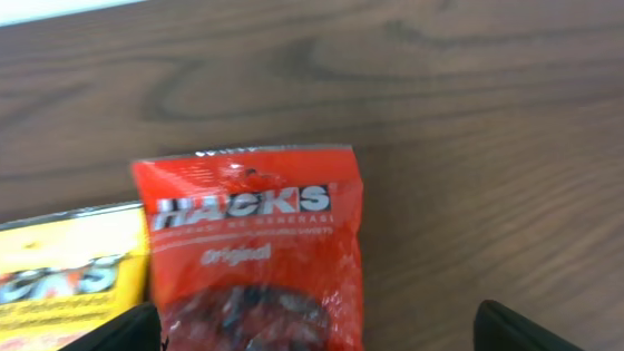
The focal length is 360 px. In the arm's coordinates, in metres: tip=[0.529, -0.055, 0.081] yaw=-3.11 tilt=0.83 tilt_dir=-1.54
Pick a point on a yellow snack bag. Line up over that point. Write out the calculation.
Yellow snack bag: at (54, 266)
Where the gripper would land: (311, 339)
Offset right in the image ≈ -0.121 m
Offset up in the image ≈ 0.030 m
Image right, in the arm's axes = (cos(yaw), sin(yaw)) = (cos(-3.11), sin(-3.11)) = (-1.000, -0.032)
Image up, in the arm's axes = (-sin(yaw), cos(yaw)) = (0.032, -1.000)
Move = offset right × image right + offset up × image up = -0.121 × (-1.000, -0.032) + 0.030 × (0.032, -1.000) = (0.122, -0.026) m
Goal = tip + move = (0.529, -0.055) + (0.122, -0.026) = (0.651, -0.081) m
Length of the move = √(0.122² + (-0.026)²) = 0.125 m
Lined up before the move (within 0.02 m)? 0.125 ≥ 0.02, so no
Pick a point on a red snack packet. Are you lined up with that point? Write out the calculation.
Red snack packet: at (254, 207)
Where the gripper would land: (311, 339)
Offset right in the image ≈ -0.029 m
Offset up in the image ≈ 0.059 m
Image right, in the arm's axes = (cos(yaw), sin(yaw)) = (cos(-3.11), sin(-3.11)) = (-1.000, -0.032)
Image up, in the arm's axes = (-sin(yaw), cos(yaw)) = (0.032, -1.000)
Move = offset right × image right + offset up × image up = -0.029 × (-1.000, -0.032) + 0.059 × (0.032, -1.000) = (0.031, -0.058) m
Goal = tip + move = (0.529, -0.055) + (0.031, -0.058) = (0.560, -0.113) m
Length of the move = √(0.031² + (-0.058)²) = 0.066 m
Lined up (within 0.02 m)? 0.066 ≥ 0.02, so no
